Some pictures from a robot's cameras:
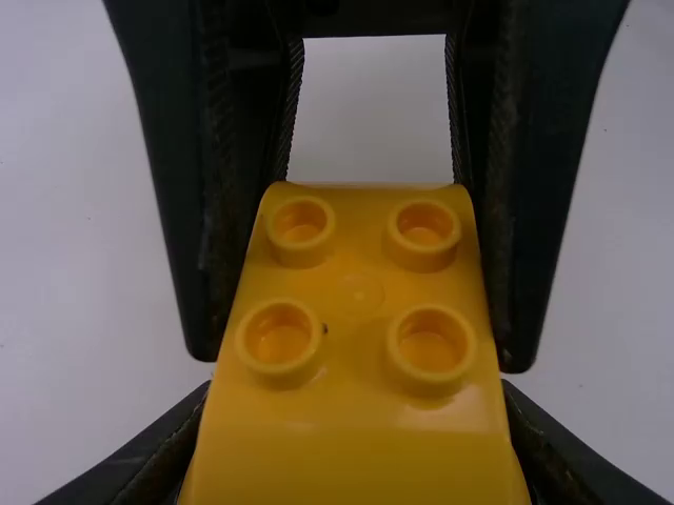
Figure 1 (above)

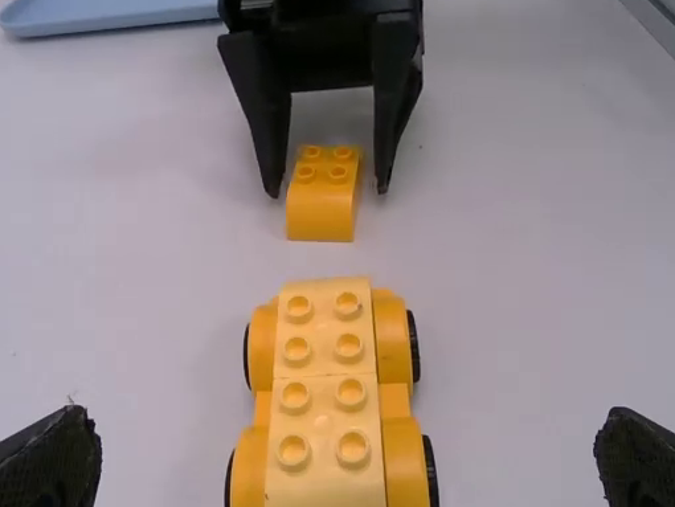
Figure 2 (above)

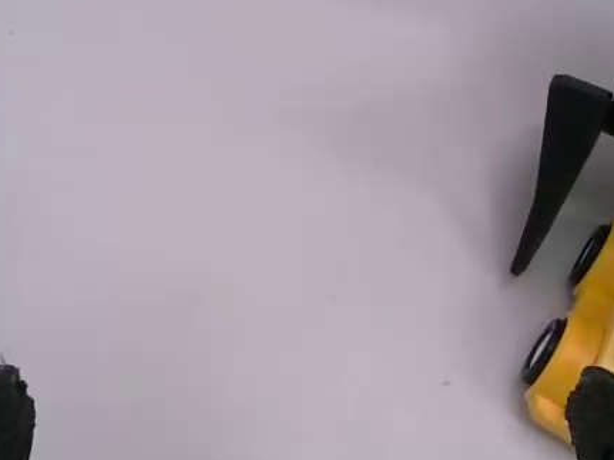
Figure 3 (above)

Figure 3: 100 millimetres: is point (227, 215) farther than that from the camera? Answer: Yes.
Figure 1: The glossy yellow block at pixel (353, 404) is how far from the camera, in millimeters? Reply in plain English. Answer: The depth is 53 millimetres.
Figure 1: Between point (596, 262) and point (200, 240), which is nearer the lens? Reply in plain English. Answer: Point (200, 240) is in front.
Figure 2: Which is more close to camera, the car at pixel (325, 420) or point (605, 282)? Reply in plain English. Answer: The car at pixel (325, 420).
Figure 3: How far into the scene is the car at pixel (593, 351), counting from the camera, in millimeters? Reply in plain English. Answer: The car at pixel (593, 351) sits about 184 millimetres away.
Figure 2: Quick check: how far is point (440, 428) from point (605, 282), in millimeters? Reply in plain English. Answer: Approximately 99 millimetres.
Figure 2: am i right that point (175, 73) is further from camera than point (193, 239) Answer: Yes.
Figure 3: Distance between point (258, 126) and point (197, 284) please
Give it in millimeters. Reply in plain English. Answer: Around 90 millimetres, point to point.
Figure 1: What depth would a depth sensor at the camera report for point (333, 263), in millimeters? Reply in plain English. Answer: I'd estimate 65 millimetres.
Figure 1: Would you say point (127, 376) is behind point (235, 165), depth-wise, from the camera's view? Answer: Yes.
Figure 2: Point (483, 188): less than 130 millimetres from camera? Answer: No.
